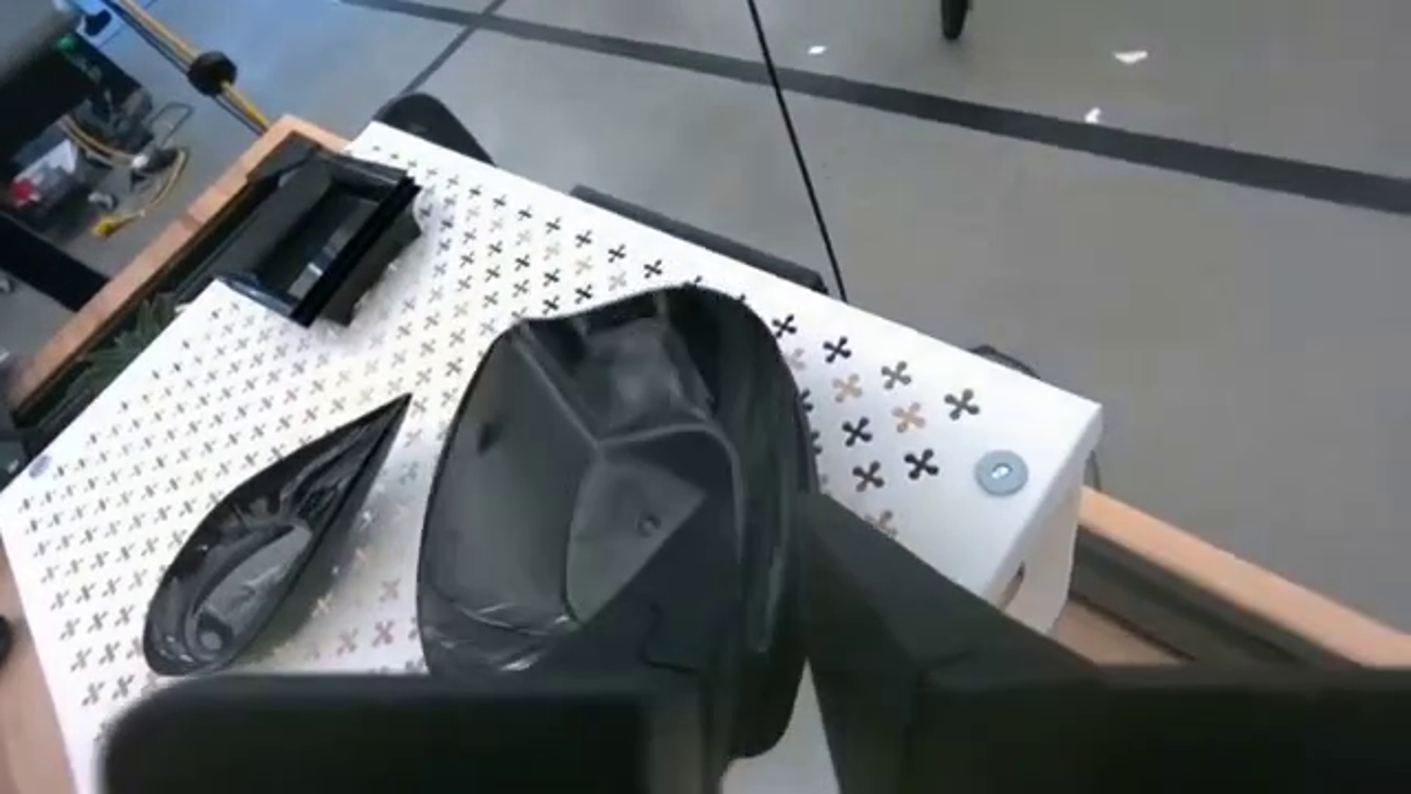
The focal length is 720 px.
Prompt: Estimate the physical length of the glossy black leaf-shaped plate @ (248, 576) from the picture.
A. 4 inches
B. 2 inches
Response: A

